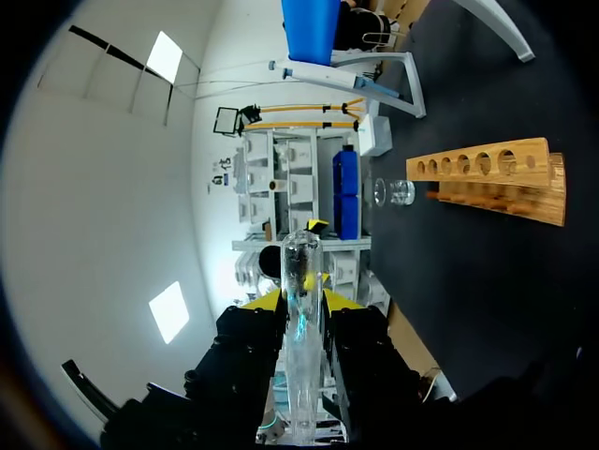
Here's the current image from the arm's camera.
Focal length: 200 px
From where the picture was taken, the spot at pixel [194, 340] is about 2.14 m away.
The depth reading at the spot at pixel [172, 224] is 2.03 m.
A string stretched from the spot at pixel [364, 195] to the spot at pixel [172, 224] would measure 2.30 m.
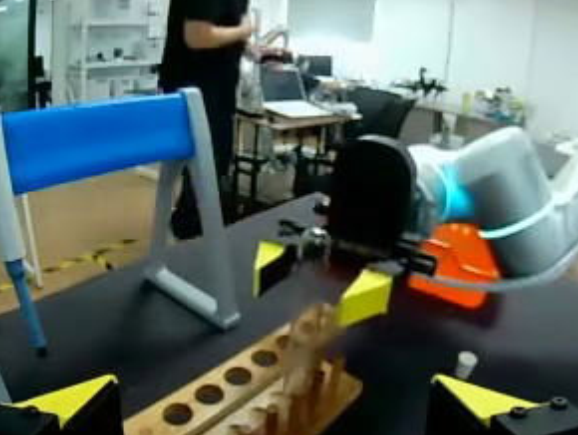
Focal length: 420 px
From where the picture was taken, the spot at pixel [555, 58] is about 3.92 m away.
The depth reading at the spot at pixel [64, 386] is 0.37 m.
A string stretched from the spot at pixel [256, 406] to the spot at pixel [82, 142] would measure 0.27 m.
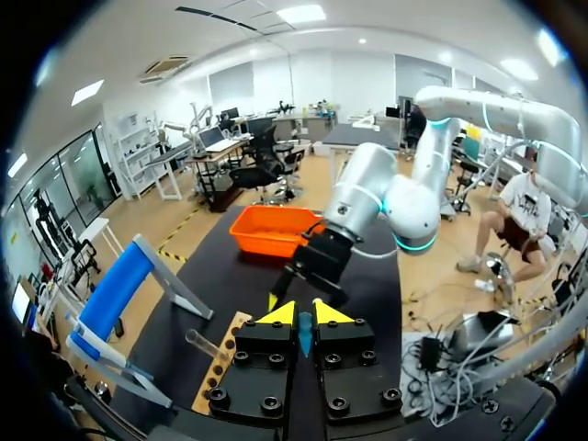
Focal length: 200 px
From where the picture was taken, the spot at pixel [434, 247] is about 1.56 m away.
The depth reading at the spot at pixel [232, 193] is 2.54 m.
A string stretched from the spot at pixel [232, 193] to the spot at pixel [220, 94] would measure 4.24 m.
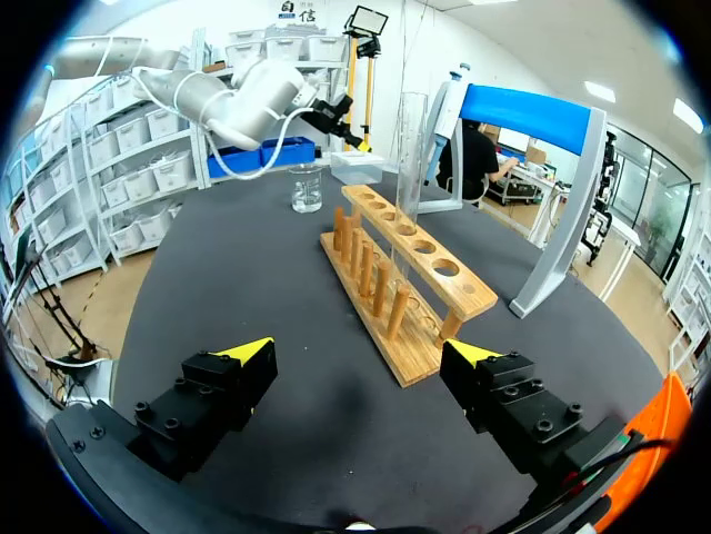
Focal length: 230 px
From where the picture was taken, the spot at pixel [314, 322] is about 0.23 m away.
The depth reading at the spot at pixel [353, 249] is 0.25 m.
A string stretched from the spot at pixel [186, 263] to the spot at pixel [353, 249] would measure 0.27 m.
